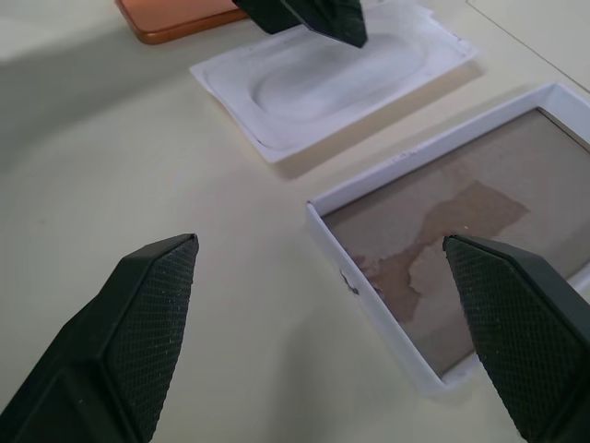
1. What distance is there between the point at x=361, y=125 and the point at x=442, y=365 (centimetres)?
About 13.9 cm.
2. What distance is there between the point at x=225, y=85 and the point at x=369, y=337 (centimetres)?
About 17.5 cm.
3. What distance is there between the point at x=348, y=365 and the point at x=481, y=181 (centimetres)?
About 12.7 cm.
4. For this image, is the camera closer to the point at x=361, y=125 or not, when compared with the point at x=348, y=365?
No.
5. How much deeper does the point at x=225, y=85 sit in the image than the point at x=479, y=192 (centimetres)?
About 3.7 cm.
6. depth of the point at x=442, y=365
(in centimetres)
About 14.7 cm.
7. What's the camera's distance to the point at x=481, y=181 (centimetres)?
About 20.1 cm.
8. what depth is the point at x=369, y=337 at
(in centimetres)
About 15.4 cm.
